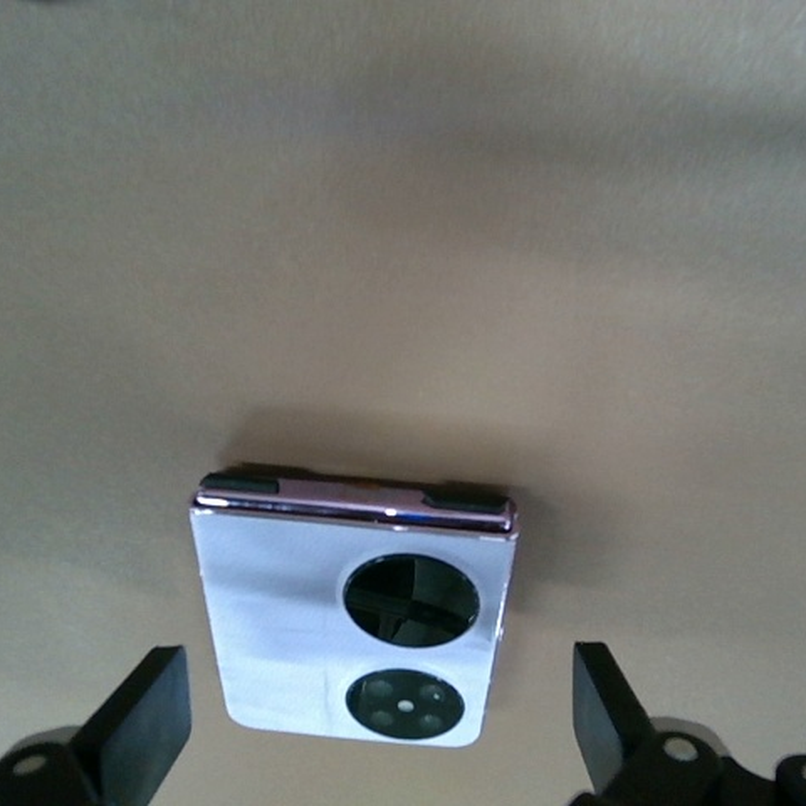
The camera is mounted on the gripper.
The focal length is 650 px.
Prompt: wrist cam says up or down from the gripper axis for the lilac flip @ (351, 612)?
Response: Up.

